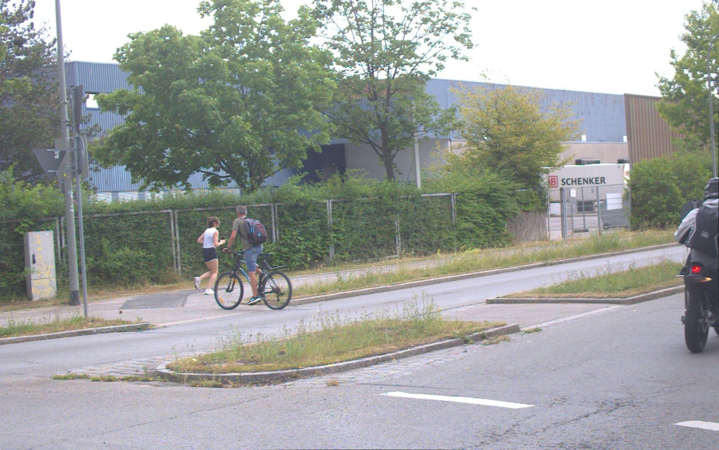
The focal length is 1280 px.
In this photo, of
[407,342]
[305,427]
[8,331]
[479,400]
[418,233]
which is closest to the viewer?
[305,427]

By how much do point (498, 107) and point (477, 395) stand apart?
3154 cm

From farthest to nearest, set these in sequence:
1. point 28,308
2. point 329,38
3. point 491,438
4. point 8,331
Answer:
point 329,38 → point 28,308 → point 8,331 → point 491,438

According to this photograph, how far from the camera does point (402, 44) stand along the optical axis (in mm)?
35887

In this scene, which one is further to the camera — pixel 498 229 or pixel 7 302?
pixel 498 229

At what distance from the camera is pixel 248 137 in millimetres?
31428

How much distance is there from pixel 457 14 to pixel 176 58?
352 inches

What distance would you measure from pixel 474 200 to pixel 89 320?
19.8m

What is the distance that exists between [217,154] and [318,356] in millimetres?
18944

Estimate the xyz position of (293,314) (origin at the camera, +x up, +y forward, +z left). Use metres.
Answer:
(-1.51, 20.82, 1.04)

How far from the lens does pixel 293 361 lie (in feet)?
44.8

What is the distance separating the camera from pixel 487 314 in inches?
732

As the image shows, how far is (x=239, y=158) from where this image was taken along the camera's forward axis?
33.5 meters

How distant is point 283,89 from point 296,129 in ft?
6.06

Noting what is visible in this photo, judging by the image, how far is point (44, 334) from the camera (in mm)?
19215

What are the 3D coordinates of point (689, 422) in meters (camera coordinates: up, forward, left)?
(-1.44, 9.21, -2.38)

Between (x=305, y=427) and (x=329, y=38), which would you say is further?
(x=329, y=38)

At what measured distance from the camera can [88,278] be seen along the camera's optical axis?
2414cm

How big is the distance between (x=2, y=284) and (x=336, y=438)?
64.0ft

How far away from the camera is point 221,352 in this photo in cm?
1581

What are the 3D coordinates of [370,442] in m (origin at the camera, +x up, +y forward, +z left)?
(-1.52, 8.86, -0.09)

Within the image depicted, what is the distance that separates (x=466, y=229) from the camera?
38.0m

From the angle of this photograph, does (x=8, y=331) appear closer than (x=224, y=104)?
Yes
